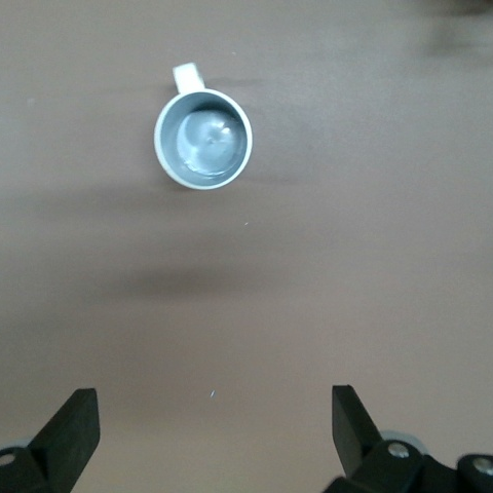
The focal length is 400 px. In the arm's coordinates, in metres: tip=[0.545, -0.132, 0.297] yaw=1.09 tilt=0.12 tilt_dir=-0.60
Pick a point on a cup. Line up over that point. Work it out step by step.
Cup: at (202, 133)
Spot straight below the gripper: (234, 238)
Gap right in the picture ≈ -0.032 m
Gap up in the picture ≈ 0.116 m
Picture right, in the arm's axes = (cos(yaw), sin(yaw)) = (cos(1.09), sin(1.09)) = (0.462, 0.887)
Picture up, in the arm's axes = (-sin(yaw), cos(yaw)) = (-0.887, 0.462)
Move = gap right * picture right + gap up * picture up = -0.032 * (0.462, 0.887) + 0.116 * (-0.887, 0.462) = (-0.118, 0.025) m
Goal = tip + move = (0.545, -0.132) + (-0.118, 0.025) = (0.427, -0.107) m
Distance to move = sqrt((-0.118)^2 + 0.025^2) = 0.121 m
Lined up to begin with (within 0.02 m)? 0.121 >= 0.02, so no
